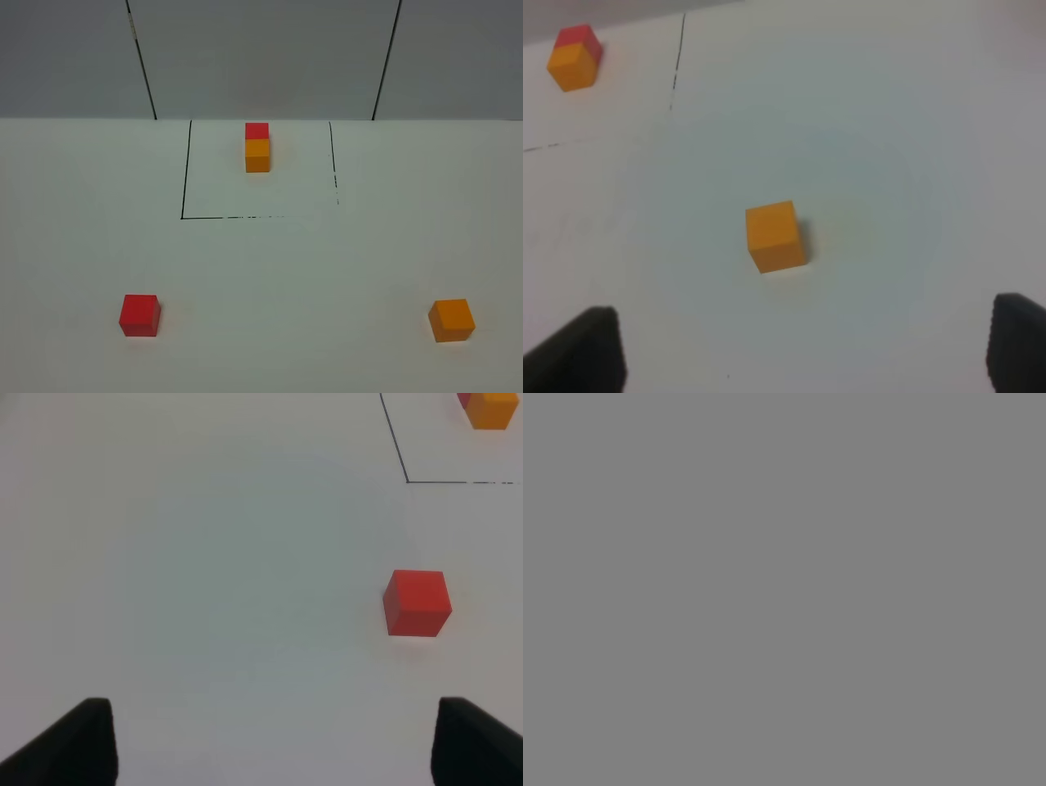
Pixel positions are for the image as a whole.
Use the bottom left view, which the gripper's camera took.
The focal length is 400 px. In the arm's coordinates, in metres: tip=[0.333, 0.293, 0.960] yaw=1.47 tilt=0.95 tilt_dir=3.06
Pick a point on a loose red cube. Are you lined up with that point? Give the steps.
Loose red cube: pixel (417, 602)
Spot straight below the gripper: (268, 779)
Offset right in the picture ≈ 0.109 m
Offset up in the picture ≈ 0.113 m
Picture right, in the arm's axes = (cos(yaw), sin(yaw)) = (cos(1.47), sin(1.47)) = (0.101, 0.995)
Picture up, in the arm's axes = (-sin(yaw), cos(yaw)) = (-0.995, 0.101)
Move = offset right * picture right + offset up * picture up = 0.109 * (0.101, 0.995) + 0.113 * (-0.995, 0.101) = (-0.101, 0.120) m
Target = tip + move = (0.333, 0.293) + (-0.101, 0.120) = (0.232, 0.413) m
Length of the move = sqrt((-0.101)^2 + 0.120^2) = 0.157 m
Lined up (within 0.02 m)? 0.157 >= 0.02, so no
